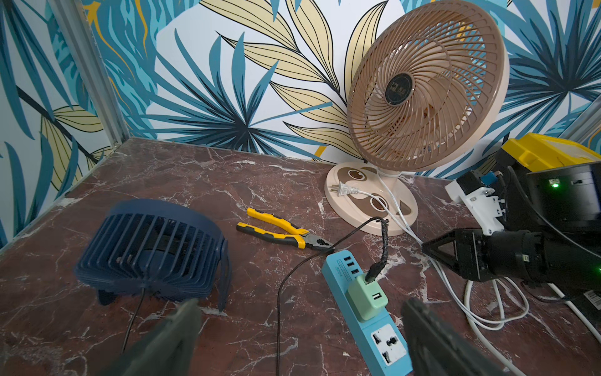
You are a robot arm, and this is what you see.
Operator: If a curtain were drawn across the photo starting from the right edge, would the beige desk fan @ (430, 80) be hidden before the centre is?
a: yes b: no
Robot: a: yes
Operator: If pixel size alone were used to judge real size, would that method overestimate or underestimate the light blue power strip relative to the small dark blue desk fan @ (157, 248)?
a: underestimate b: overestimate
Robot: a: underestimate
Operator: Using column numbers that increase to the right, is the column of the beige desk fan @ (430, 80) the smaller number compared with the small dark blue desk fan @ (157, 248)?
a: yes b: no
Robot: b: no
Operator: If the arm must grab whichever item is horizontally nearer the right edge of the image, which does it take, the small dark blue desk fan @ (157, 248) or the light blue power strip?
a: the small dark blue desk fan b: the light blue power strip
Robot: b: the light blue power strip
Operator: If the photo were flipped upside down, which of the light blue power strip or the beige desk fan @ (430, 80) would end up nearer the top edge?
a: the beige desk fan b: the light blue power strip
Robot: b: the light blue power strip
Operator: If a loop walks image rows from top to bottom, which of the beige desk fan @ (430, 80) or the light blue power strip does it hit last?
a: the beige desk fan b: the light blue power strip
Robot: b: the light blue power strip
